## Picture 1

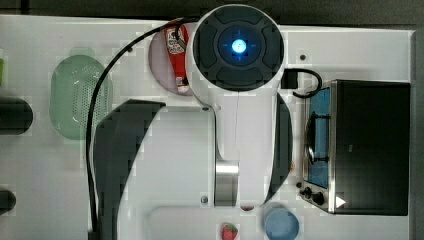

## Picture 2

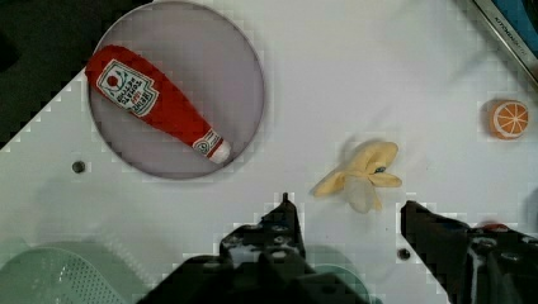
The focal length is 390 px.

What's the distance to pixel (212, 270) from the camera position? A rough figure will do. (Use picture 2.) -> I'd say 10cm.
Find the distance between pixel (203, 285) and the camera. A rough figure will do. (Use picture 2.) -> 9cm from the camera.
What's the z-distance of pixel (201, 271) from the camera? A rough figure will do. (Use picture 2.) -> It's about 10cm away.
